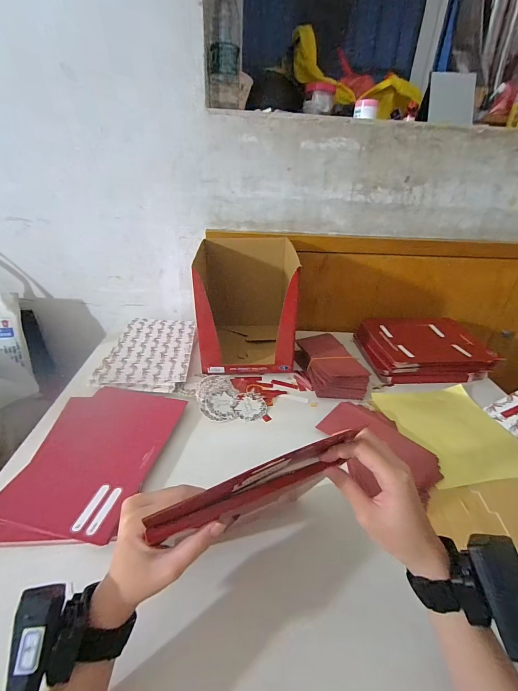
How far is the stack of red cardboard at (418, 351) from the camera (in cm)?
76.3
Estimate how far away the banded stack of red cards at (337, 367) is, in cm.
70.3
